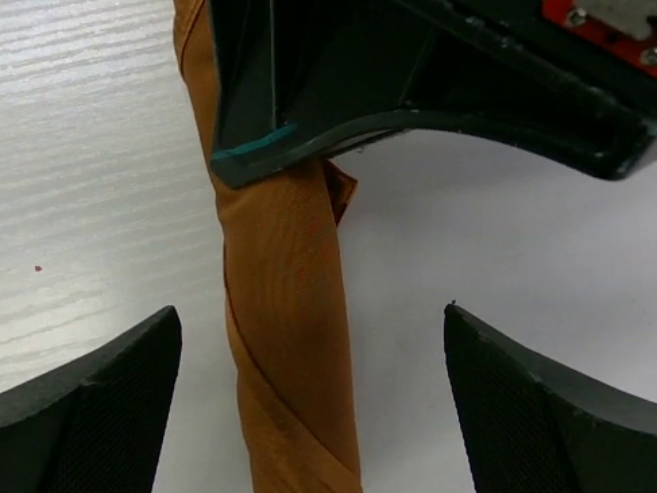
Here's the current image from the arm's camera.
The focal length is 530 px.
Q: How far does the camera sit from the surface at column 432, row 215?
A: Approximately 8.0 inches
Q: Between the surface at column 273, row 253 and the surface at column 194, row 291, which is nearer the lens?
A: The surface at column 273, row 253
Q: Which of the surface at column 281, row 409 and the surface at column 234, row 41 is at the greater distance from the camera?
A: The surface at column 281, row 409
Q: So how far away from us is the surface at column 8, row 457 in this picture?
A: Approximately 2.7 inches
Q: Can you tell how far the surface at column 208, row 389 is from the camera?
A: Approximately 7.5 inches
Q: Estimate how far the surface at column 208, row 389 lies from the surface at column 8, row 457 in the physical scene.
A: Approximately 4.9 inches
Q: For the log: distance between the surface at column 281, row 409 and the surface at column 194, row 291?
A: Approximately 2.1 inches
Q: The surface at column 234, row 41 to the surface at column 273, row 253, how far?
A: Approximately 2.3 inches
